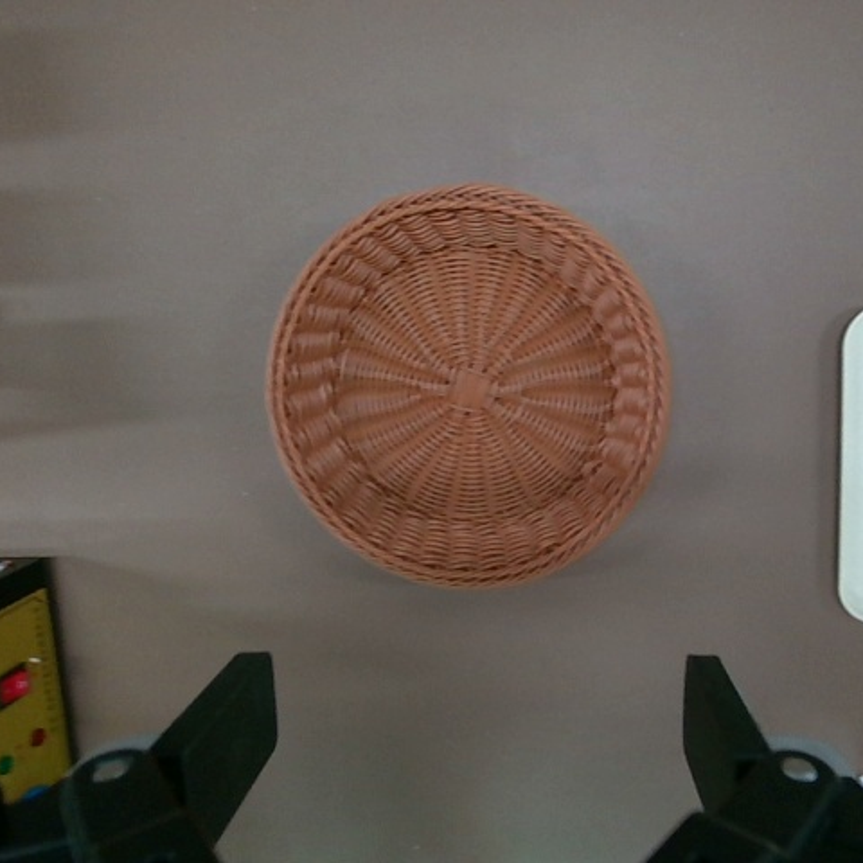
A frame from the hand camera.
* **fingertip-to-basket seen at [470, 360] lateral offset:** left: 38 millimeters
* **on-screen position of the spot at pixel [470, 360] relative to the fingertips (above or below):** above
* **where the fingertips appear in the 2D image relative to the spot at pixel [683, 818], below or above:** above
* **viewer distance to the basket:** 543 millimeters
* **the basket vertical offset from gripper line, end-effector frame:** up: 51 millimeters
